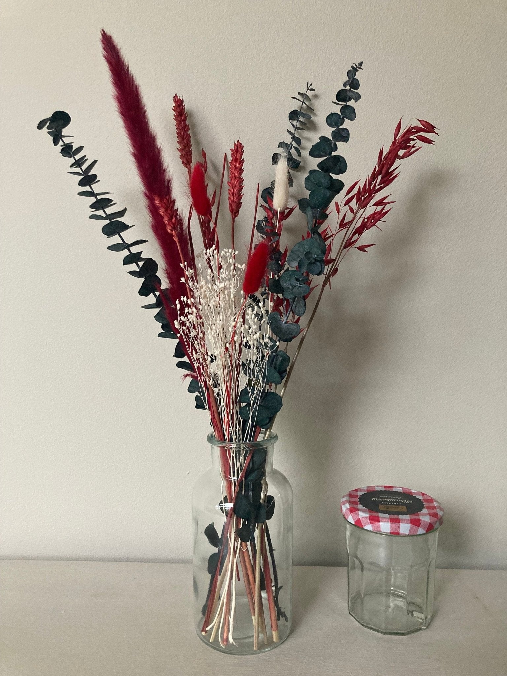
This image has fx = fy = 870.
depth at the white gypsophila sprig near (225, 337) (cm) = 63.8
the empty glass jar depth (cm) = 69.7
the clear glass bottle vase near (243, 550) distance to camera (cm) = 66.0
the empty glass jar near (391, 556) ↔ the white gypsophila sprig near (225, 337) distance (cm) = 22.7
